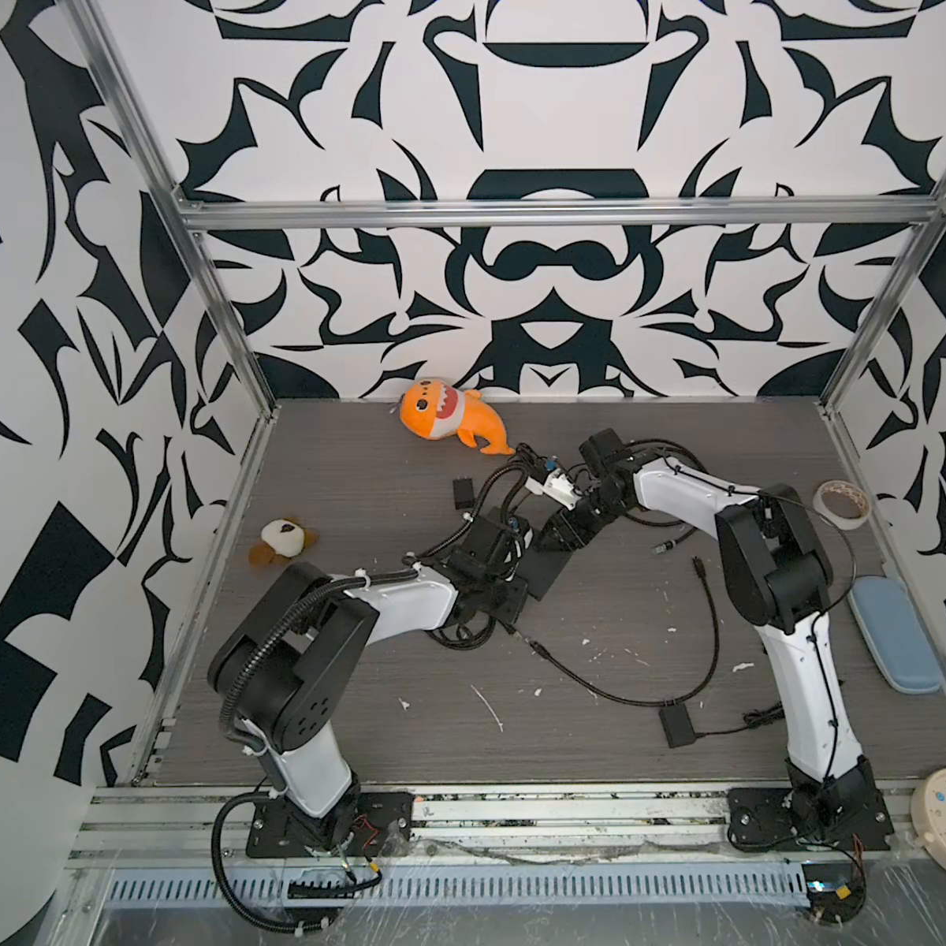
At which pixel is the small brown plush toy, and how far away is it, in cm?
(283, 538), 99.7 cm
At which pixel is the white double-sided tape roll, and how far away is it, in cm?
(844, 505), 107.8 cm
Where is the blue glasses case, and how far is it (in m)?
(896, 636), 0.899 m
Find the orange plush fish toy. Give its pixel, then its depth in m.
(433, 409), 1.106 m
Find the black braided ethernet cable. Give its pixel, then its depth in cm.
(546, 657), 89.7 cm
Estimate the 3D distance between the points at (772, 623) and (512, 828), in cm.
42.8
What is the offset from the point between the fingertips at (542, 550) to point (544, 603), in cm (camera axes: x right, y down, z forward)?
0.1, 7.9, -4.3
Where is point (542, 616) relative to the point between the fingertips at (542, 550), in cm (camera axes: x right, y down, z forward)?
-0.2, 9.5, -6.5
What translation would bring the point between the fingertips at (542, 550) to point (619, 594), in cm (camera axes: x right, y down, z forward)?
12.3, 6.5, -3.6
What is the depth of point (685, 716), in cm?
82.6
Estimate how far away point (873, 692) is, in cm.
87.1
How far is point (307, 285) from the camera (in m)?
1.082
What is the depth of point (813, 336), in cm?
117.3
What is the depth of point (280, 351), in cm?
118.8
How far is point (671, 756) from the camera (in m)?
0.812
